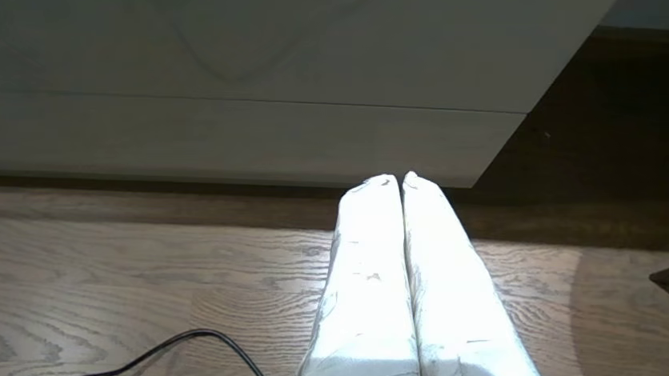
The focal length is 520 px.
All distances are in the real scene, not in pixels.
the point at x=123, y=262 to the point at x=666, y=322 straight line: 37 inches
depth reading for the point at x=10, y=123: 27 inches
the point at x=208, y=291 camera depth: 34 inches
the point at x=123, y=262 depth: 35 inches
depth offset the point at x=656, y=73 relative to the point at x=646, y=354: 8 inches
